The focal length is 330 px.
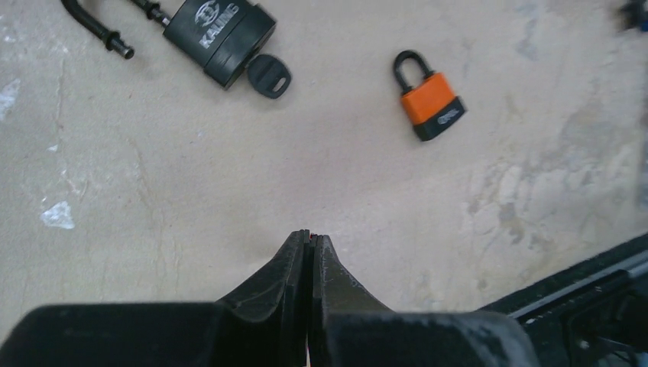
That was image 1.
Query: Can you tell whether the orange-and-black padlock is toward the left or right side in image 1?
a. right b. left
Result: a.
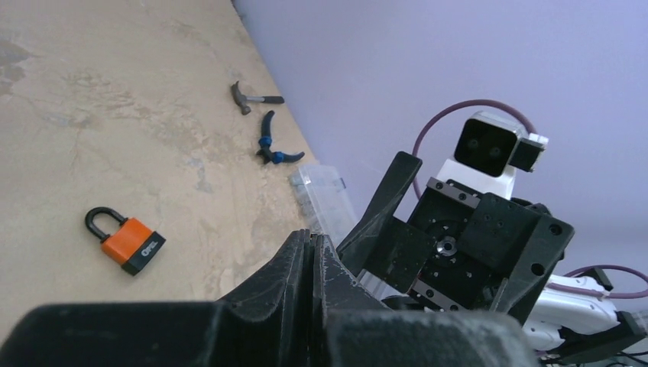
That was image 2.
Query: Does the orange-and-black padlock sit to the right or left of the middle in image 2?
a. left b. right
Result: a.
